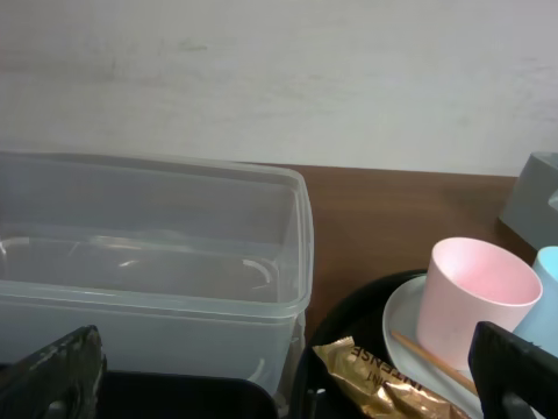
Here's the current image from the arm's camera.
Ranking point x=523, y=328 and point x=204, y=154 by distance from the camera, which comes out farther? point x=204, y=154
i need the depth for point x=192, y=78 The depth is 558 millimetres.
Ranking point x=506, y=291 and point x=394, y=217 by distance from the camera, which comes out farther? That would be point x=394, y=217.
Please determine how far apart point x=517, y=77 and point x=523, y=328 are. It's about 487 millimetres.
Estimate how far point x=192, y=78 lies from point x=183, y=43 in the physical scene. approx 48 millimetres
